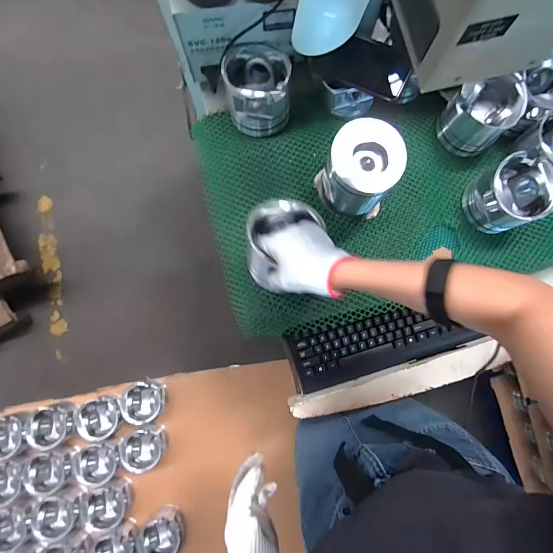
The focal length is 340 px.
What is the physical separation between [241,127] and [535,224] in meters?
0.58

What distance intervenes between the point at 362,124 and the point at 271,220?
189 millimetres

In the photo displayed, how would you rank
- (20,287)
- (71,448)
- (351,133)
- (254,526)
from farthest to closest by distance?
(20,287) → (71,448) → (351,133) → (254,526)

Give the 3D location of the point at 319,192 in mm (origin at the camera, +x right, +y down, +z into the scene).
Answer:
(79, -149, 611)

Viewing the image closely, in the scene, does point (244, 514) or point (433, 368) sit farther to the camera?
point (433, 368)

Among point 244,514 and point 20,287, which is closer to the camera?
point 244,514

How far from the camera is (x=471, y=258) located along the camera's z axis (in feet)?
2.00

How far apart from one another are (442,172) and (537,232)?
215 millimetres

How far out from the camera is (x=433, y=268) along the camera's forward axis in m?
0.35

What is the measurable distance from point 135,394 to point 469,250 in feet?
3.14

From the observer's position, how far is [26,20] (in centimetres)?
166.5

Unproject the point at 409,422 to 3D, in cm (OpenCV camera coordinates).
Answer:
(25.1, 27.5, 60.8)

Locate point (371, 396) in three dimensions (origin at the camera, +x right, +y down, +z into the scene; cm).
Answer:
(19.0, 23.9, 64.9)

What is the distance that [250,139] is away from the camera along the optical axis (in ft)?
2.08

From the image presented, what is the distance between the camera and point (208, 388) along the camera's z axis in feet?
3.61

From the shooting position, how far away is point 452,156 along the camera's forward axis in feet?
2.16

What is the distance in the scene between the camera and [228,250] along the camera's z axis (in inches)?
23.71

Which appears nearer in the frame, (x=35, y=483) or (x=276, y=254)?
(x=276, y=254)

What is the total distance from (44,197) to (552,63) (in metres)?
1.65

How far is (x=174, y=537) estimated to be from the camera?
0.92m

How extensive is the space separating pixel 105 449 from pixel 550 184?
121.0 centimetres

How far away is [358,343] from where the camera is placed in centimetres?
65.8

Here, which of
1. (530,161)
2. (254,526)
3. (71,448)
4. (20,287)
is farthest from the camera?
(20,287)
